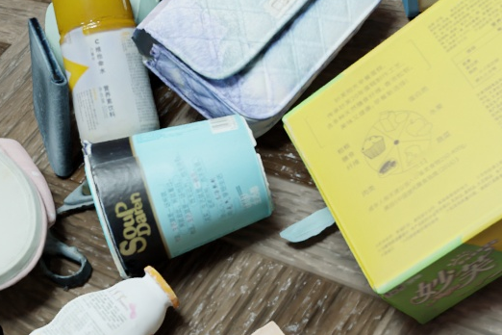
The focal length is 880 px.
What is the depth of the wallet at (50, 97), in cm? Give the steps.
Edges: (38, 20), (60, 177)
Real size ≈ 14.2 cm
Size in the image = √((60 − 38)² + (177 − 20)²) = 159 px
Distance from the camera = focal length × real size ÷ size in the image = 880 × 14.2 ÷ 159 = 78.6 cm
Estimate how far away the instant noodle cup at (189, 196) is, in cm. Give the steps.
Edges: (97, 214), (261, 162)
Real size ≈ 12.6 cm
Size in the image = √((261 − 97)² + (214 − 162)²) = 172 px
Distance from the camera = focal length × real size ÷ size in the image = 880 × 12.6 ÷ 172 = 64.5 cm
